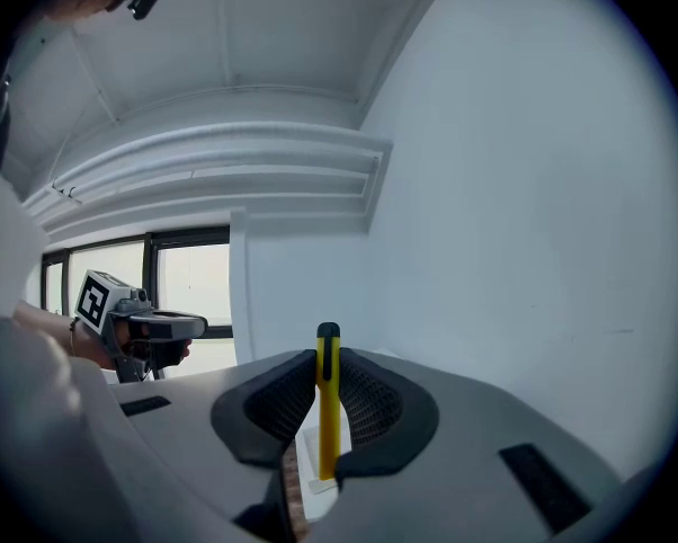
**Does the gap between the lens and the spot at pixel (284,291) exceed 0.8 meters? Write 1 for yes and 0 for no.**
1

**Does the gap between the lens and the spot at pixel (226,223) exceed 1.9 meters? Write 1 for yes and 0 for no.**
0

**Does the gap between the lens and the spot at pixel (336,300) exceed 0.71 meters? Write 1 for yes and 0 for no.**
1

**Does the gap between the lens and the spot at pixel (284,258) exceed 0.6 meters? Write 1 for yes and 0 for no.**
1

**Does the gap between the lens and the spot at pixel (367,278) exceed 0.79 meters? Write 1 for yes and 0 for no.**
1

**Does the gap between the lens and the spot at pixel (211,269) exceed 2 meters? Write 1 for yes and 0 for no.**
0

